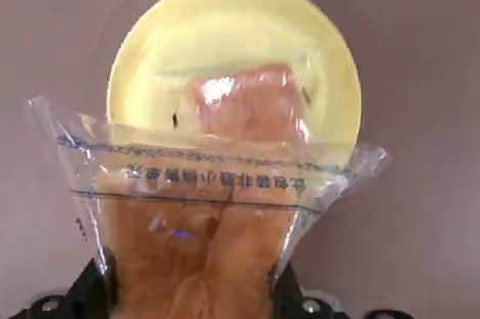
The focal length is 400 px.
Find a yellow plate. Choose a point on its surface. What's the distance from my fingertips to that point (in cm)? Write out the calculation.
Where the fingertips would meet: pixel (193, 265), depth: about 15.6 cm
Yellow plate: pixel (216, 27), depth: about 29.8 cm
Ahead = object depth - fingertip depth = 29.8 - 15.6 = 14.2 cm
Right of the fingertips: about 1.0 cm
Down from the fingertips: about -13.2 cm
Straight-line distance = sqrt(ahead^2 + right^2 + down^2) = sqrt(14.2^2 + 1.0^2 + (-13.2)^2) = 19.4 cm
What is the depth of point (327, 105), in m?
0.30
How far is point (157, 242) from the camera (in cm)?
13.3
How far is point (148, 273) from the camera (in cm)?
13.3
